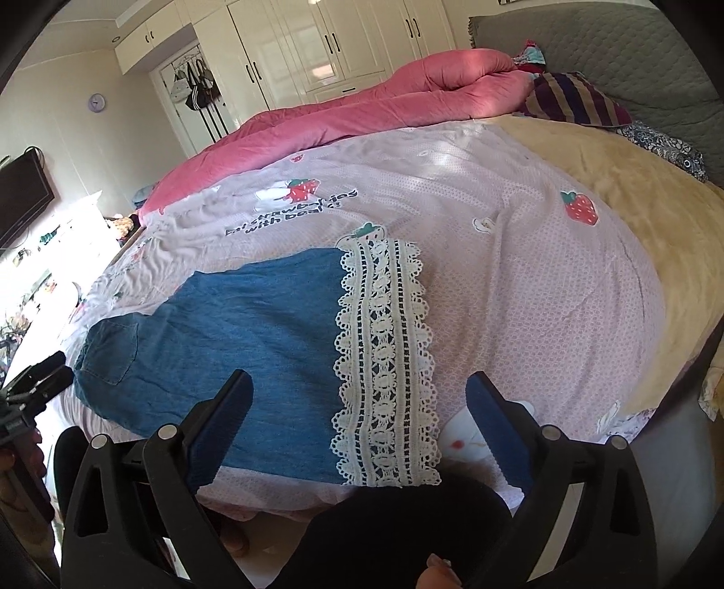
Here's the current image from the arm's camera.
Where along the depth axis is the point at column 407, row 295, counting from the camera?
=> 200 millimetres
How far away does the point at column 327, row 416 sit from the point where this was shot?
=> 178 millimetres
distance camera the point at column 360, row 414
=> 172 millimetres
